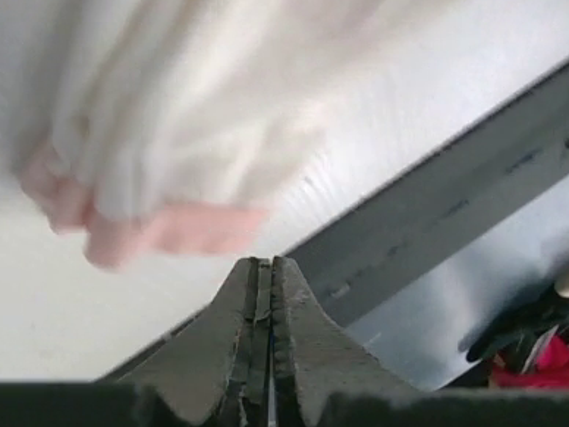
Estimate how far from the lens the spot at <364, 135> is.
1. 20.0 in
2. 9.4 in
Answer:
2. 9.4 in
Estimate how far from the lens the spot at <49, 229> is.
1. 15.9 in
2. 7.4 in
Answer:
2. 7.4 in
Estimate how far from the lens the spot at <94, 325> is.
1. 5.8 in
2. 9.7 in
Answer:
2. 9.7 in
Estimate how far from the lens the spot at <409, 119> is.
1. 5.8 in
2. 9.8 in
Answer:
2. 9.8 in
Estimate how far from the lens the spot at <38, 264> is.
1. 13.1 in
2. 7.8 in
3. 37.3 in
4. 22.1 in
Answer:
2. 7.8 in
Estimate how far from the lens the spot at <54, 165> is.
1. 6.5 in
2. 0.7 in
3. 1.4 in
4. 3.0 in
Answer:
1. 6.5 in
